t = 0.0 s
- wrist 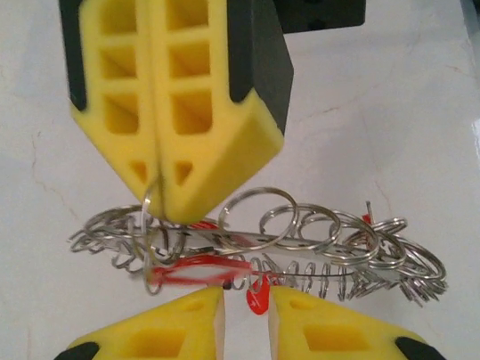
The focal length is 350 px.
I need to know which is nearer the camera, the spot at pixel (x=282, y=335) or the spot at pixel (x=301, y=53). The spot at pixel (x=282, y=335)
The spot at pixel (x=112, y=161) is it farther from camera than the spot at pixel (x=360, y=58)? No
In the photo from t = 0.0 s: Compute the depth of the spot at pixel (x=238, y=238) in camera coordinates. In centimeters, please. Approximately 10.4 centimeters
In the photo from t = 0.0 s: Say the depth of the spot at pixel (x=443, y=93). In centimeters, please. Approximately 28.2 centimeters
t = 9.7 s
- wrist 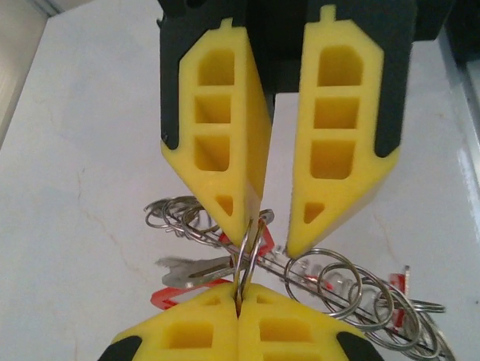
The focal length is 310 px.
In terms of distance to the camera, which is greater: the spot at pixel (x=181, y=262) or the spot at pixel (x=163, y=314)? The spot at pixel (x=181, y=262)
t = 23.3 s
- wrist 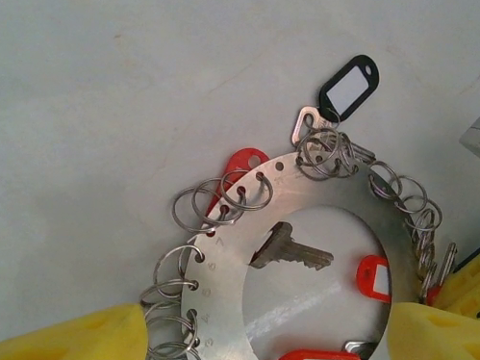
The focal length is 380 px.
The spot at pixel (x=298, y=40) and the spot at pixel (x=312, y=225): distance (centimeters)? Approximately 9.5 centimeters
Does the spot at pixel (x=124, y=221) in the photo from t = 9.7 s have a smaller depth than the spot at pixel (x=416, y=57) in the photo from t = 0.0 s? No
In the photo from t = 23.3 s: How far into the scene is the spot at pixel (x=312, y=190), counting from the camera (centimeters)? Approximately 18.9 centimeters
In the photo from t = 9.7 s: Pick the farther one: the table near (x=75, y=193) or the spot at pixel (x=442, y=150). The table near (x=75, y=193)
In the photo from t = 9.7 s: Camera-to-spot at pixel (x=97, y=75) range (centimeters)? Approximately 53.7 centimeters
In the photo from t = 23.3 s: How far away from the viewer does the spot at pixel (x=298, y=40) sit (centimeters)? Approximately 19.2 centimeters
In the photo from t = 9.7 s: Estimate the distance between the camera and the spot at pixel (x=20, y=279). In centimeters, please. Approximately 42.1 centimeters
